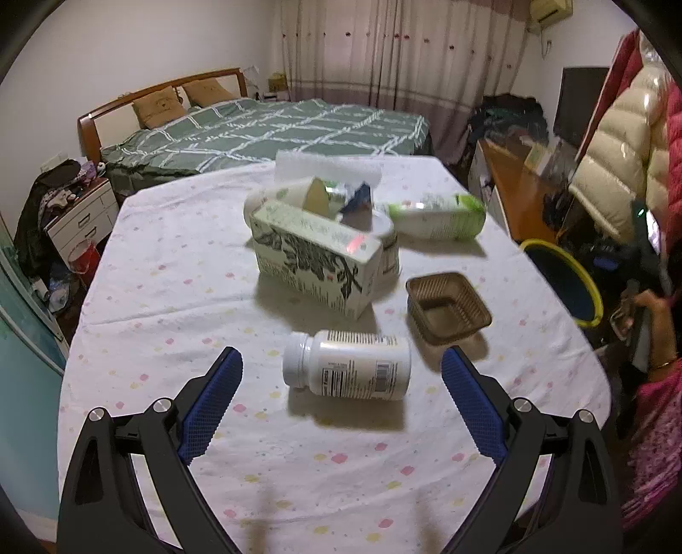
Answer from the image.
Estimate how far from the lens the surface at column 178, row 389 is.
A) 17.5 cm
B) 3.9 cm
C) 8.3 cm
A
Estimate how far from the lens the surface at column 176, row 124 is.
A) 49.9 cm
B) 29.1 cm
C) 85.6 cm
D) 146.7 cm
D
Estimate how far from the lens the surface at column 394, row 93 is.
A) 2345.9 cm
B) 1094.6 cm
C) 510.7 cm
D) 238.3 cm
D
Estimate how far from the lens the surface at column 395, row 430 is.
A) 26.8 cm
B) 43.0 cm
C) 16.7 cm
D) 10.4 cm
C
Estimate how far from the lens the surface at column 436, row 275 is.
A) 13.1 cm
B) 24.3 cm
B
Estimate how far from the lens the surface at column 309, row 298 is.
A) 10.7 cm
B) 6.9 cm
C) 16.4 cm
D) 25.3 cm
D
